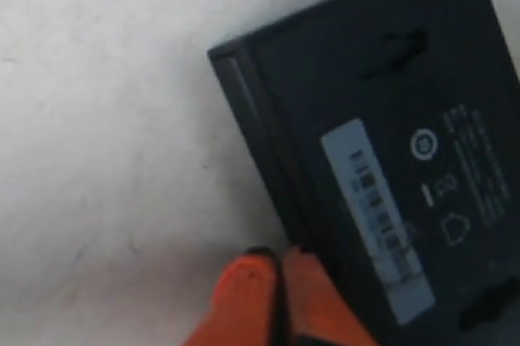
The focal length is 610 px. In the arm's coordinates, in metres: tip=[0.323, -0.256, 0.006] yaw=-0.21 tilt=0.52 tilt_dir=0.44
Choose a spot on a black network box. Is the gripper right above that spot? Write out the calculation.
Black network box: at (428, 107)
Where the gripper would land: (256, 273)
Offset right in the image ≈ 0.025 m
Offset up in the image ≈ 0.036 m
Image right, in the arm's axes = (cos(yaw), sin(yaw)) = (cos(-0.21), sin(-0.21)) = (0.978, -0.208)
Image up, in the arm's axes = (-sin(yaw), cos(yaw)) = (0.208, 0.978)
Move = offset right · image right + offset up · image up = 0.025 · (0.978, -0.208) + 0.036 · (0.208, 0.978) = (0.032, 0.030) m
New position = tip + move = (0.323, -0.256) + (0.032, 0.030) = (0.355, -0.226) m
Distance to move = √(0.032² + 0.030²) = 0.044 m
Lined up (within 0.02 m)? 0.044 ≥ 0.02, so no
